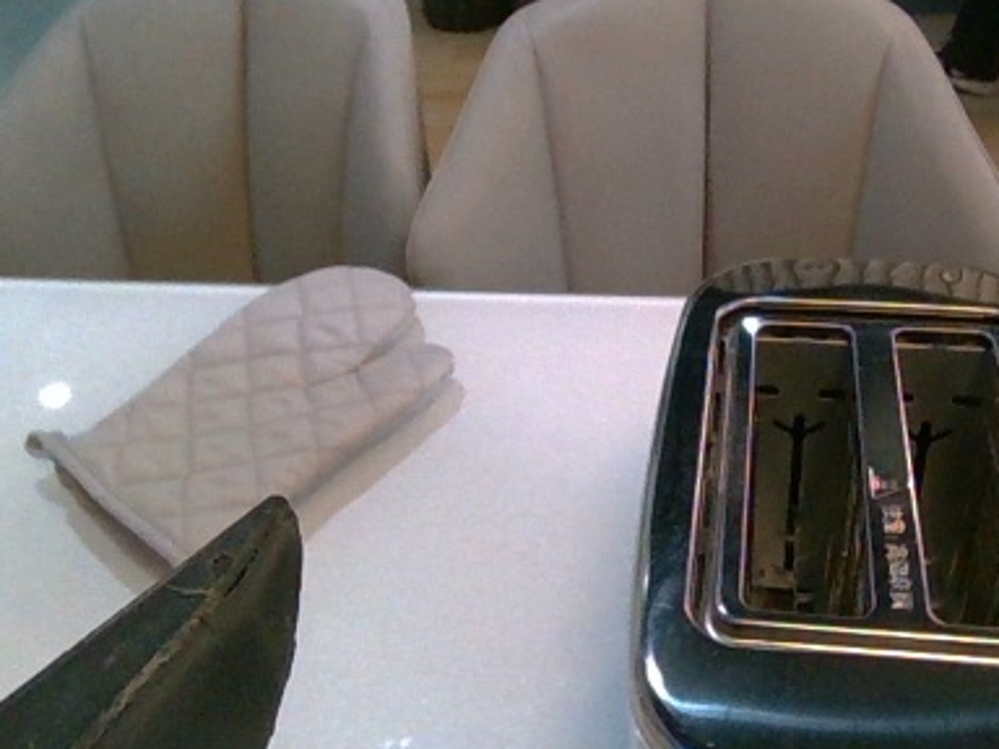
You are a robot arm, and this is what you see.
**Question:** distance left right from fingers to the toaster @ (914, 739)?
**Answer:** 5.9 centimetres right.

**Question:** My hand camera: how far up or down to the toaster @ (914, 739) from my aim?
**Answer:** It's 15.0 centimetres down.

**Question:** How far forward until the jaws are level with the toaster @ (914, 739)?
**Answer:** Still 9.2 centimetres.

